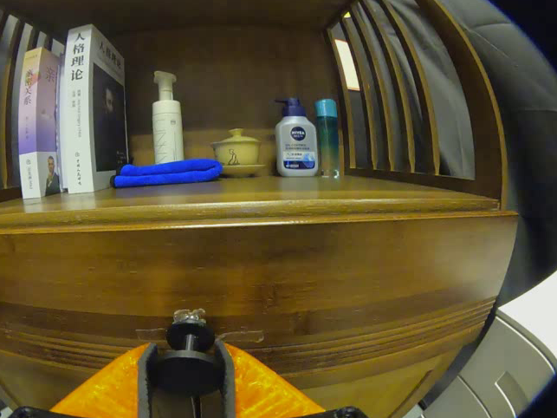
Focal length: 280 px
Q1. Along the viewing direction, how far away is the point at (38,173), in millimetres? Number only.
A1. 244

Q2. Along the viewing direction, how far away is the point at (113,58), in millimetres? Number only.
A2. 328

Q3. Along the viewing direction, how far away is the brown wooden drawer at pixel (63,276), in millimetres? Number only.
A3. 136

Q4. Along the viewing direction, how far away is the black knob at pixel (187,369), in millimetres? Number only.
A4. 110

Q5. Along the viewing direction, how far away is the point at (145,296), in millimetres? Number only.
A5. 148

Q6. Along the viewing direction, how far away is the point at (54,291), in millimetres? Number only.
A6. 135

